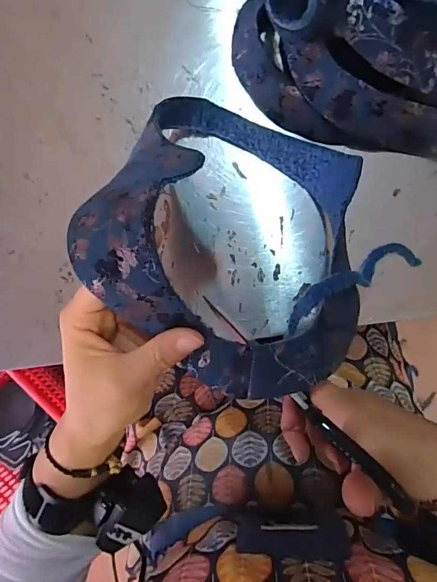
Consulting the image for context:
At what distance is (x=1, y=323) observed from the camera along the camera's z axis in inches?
14.84

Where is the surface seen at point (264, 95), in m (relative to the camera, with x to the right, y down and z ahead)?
(0.037, -0.160, 0.334)

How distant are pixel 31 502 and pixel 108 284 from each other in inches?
7.22

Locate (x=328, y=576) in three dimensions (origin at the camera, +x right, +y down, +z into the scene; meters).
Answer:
(0.068, 0.176, 0.251)

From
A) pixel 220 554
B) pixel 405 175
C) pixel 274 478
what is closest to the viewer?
pixel 220 554

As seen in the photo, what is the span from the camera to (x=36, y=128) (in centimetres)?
36.3

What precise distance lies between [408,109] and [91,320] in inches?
10.71

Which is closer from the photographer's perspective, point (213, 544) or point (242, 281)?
point (213, 544)

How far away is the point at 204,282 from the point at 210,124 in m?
0.13

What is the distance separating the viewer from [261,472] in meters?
0.38

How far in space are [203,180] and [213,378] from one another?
0.618 feet

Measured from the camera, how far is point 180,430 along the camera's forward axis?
478 mm

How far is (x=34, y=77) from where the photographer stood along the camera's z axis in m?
0.36

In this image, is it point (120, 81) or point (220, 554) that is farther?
point (120, 81)

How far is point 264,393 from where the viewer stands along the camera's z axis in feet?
0.75

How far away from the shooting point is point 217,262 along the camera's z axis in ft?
1.16

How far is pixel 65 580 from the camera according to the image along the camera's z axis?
1.037 ft

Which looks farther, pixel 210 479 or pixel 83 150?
pixel 210 479

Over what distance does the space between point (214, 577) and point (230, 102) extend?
1.156 ft

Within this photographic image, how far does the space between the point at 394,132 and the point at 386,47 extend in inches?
2.38

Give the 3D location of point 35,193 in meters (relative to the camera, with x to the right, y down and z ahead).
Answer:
(-0.163, -0.087, 0.363)

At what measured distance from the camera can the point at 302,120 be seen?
0.33 m

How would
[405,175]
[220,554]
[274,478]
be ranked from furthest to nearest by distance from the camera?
1. [274,478]
2. [405,175]
3. [220,554]
